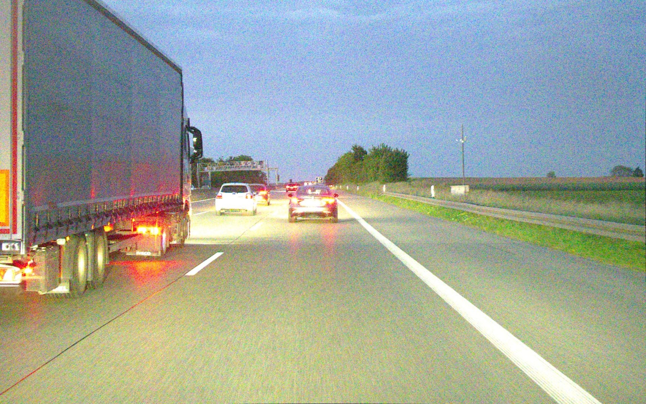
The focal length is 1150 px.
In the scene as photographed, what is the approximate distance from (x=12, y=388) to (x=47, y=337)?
114 inches

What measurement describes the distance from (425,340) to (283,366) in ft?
6.58

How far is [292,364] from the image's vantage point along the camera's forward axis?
9656 millimetres

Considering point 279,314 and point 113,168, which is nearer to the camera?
point 279,314

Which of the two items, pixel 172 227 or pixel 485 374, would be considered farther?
pixel 172 227

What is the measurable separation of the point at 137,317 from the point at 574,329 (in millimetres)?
4791

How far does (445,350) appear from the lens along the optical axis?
34.7ft

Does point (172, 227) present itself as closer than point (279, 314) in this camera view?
No

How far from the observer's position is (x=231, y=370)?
938cm

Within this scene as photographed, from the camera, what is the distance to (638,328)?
12.2 m

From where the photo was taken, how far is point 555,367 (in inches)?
378

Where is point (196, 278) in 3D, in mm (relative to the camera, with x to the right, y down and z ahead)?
(-1953, 1257, 18125)

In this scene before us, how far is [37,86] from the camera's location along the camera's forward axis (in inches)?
469

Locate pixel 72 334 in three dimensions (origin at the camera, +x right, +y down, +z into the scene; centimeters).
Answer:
(-247, 135, 1143)

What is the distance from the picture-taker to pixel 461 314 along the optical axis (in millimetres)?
13390

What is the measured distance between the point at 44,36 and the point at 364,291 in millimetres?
6149

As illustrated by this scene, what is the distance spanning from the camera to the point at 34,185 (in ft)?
39.3

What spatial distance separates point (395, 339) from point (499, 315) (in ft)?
8.19

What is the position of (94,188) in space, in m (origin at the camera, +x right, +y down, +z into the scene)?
(-2.94, -0.12, 14.96)

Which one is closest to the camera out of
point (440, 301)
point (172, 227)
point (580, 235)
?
point (440, 301)

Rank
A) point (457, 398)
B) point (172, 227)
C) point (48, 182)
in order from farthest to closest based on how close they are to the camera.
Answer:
point (172, 227)
point (48, 182)
point (457, 398)

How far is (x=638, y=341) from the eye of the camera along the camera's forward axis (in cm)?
1130

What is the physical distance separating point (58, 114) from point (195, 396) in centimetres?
557
